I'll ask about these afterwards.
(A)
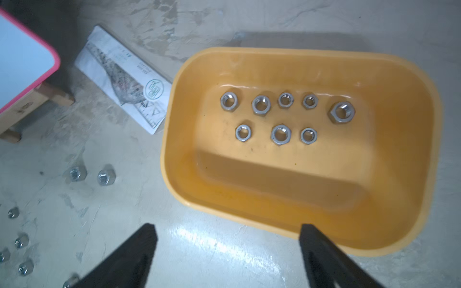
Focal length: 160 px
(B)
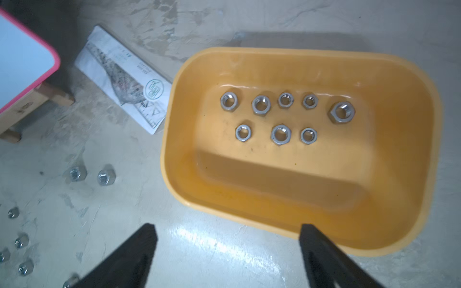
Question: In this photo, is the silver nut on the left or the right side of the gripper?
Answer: right

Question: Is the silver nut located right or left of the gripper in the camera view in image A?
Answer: right

